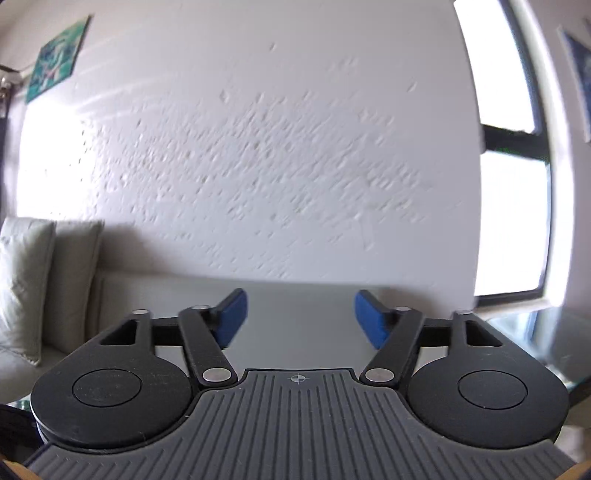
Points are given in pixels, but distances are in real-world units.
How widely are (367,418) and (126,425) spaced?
0.050 metres

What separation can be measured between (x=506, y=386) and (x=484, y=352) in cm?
1.5

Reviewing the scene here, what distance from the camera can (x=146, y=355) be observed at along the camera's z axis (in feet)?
0.203

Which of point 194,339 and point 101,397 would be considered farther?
point 194,339

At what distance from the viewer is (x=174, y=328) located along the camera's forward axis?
8.0 cm

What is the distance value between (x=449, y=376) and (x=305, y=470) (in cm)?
4.2

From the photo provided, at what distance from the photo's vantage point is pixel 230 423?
0.044 m

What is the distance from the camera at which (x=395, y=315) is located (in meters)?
0.092

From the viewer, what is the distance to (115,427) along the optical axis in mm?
36

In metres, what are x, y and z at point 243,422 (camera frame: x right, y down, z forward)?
(-0.012, 0.036, 0.045)

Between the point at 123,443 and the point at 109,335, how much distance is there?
45 mm

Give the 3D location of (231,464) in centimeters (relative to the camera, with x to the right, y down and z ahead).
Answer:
(-1.2, 3.9, 3.5)

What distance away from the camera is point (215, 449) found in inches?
1.47

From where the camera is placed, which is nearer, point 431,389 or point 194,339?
point 431,389

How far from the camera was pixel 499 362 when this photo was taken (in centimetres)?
5.5

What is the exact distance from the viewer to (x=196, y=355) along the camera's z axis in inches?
2.60

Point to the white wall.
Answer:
[277, 147]
